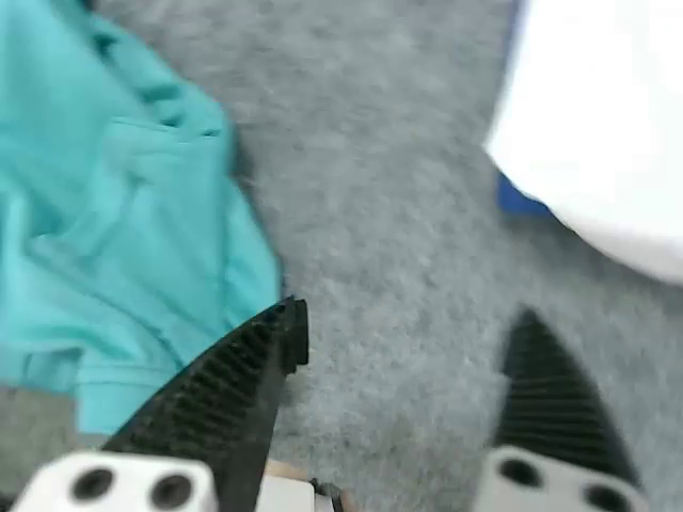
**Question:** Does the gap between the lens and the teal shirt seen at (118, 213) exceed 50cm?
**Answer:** No

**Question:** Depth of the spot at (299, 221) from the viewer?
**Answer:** Close to 24.3cm.

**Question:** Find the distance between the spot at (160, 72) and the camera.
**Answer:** Maybe 22.6cm.

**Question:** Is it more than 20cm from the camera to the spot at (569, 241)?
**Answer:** Yes

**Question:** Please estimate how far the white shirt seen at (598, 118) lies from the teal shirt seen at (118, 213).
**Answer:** They're about 21.0cm apart.

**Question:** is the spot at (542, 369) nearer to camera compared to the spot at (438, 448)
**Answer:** Yes

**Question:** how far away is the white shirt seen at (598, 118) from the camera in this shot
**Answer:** It's 19.9cm away.

